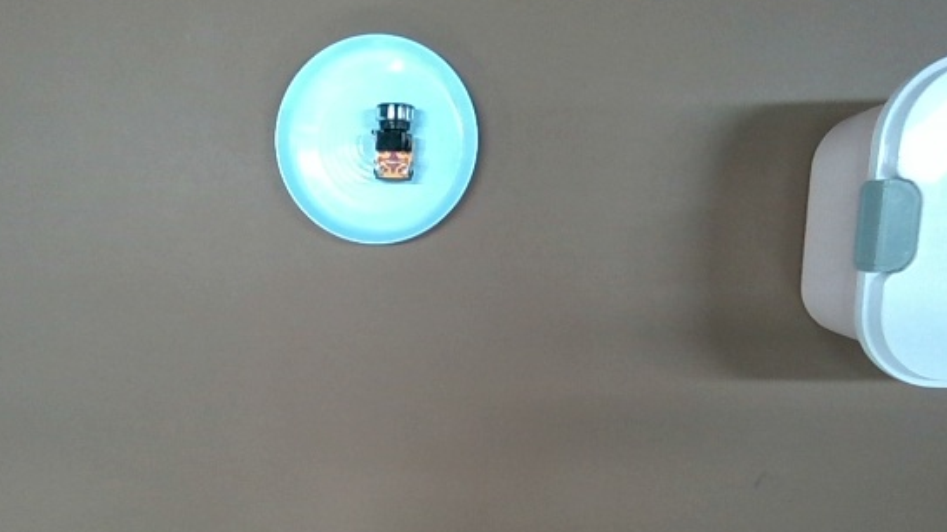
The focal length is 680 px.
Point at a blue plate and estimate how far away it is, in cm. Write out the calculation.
Pixel: (329, 105)
Edges: (376, 35), (376, 242)
Apparent size = 242 − 35 = 207 px
Real size ≈ 18.4 cm
Distance from the camera = focal length × real size / apparent size = 680 × 18.4 / 207 = 60.4 cm
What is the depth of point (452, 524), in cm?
69.0
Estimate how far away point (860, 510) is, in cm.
66.8
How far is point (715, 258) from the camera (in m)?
0.633
